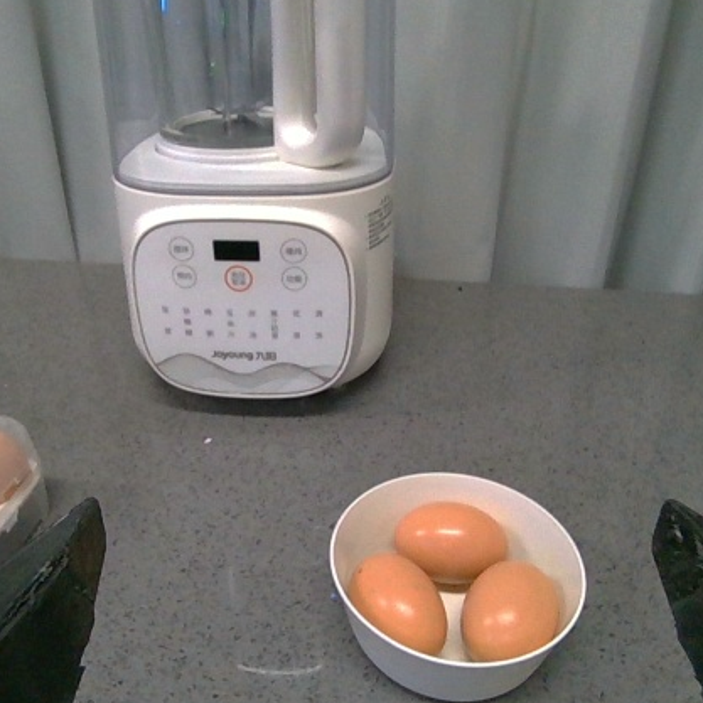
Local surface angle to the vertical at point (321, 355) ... 0°
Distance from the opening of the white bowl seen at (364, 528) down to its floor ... 0.038 meters
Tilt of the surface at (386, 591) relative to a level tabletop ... 15°
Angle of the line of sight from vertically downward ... 61°
